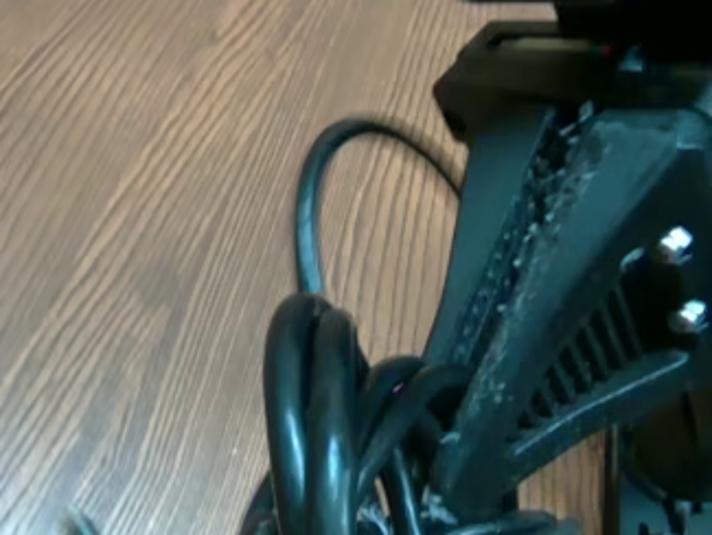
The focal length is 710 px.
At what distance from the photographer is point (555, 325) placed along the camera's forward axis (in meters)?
0.13

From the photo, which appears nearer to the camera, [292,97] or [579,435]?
[579,435]

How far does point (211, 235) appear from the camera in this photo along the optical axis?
19.64 inches

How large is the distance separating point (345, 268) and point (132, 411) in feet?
0.58

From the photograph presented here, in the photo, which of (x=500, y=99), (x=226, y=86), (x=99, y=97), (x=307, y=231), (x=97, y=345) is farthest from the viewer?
(x=226, y=86)

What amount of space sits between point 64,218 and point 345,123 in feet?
0.78

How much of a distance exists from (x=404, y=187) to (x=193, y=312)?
20.2cm

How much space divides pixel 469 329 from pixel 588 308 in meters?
0.02

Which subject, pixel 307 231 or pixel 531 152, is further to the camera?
pixel 307 231

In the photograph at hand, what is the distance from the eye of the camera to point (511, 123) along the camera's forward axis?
0.499ft

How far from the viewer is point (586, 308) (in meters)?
0.13

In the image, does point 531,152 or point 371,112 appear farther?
point 371,112

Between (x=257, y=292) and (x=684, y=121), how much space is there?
0.38 meters

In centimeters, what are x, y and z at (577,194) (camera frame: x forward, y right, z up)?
(13.3, 4.0, 1.3)

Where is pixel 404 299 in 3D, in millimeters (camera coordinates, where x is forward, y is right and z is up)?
(501, 33, -23)

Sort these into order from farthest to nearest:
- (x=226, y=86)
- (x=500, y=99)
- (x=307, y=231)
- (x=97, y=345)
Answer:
(x=226, y=86)
(x=307, y=231)
(x=97, y=345)
(x=500, y=99)

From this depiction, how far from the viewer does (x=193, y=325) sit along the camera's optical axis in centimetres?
45.3

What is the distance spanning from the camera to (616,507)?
41.2 centimetres

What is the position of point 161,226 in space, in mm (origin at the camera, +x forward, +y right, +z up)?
(495, -136, 28)

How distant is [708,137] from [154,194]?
17.25 inches

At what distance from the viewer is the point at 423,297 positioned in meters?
0.51

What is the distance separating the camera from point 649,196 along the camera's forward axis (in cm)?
12.7

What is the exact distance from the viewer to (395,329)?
0.48 m
